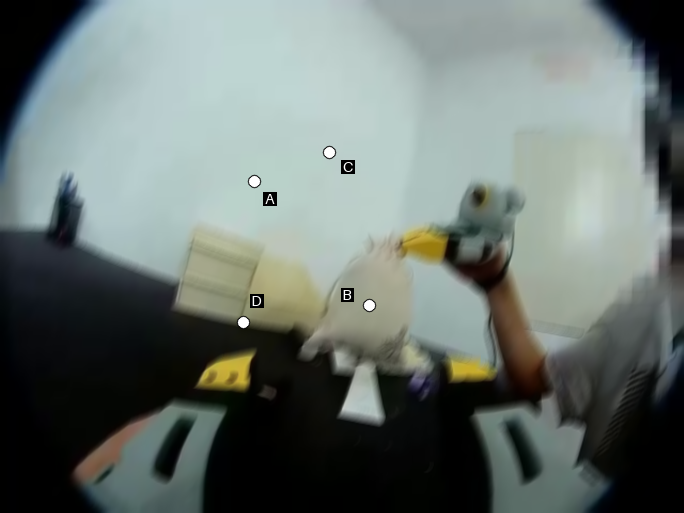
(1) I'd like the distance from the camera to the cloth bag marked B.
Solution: 0.199 m
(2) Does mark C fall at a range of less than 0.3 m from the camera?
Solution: no
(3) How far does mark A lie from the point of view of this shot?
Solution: 0.569 m
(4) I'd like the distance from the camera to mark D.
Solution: 0.387 m
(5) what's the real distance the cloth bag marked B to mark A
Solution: 0.527 m
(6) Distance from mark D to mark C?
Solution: 0.608 m
